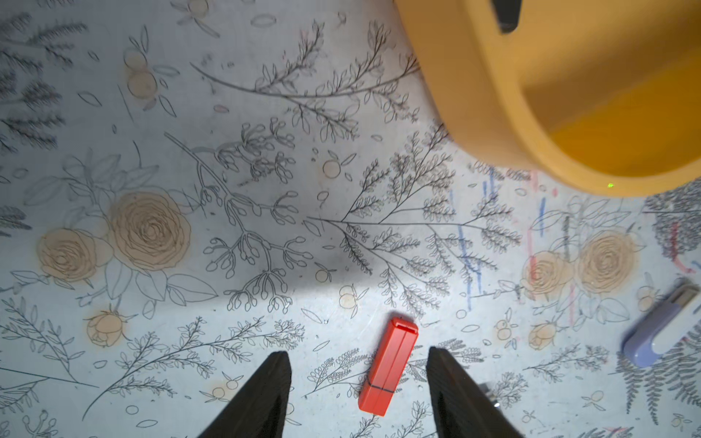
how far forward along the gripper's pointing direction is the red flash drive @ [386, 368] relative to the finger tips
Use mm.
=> 29
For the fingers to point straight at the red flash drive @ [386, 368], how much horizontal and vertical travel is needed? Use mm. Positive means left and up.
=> -19, -49
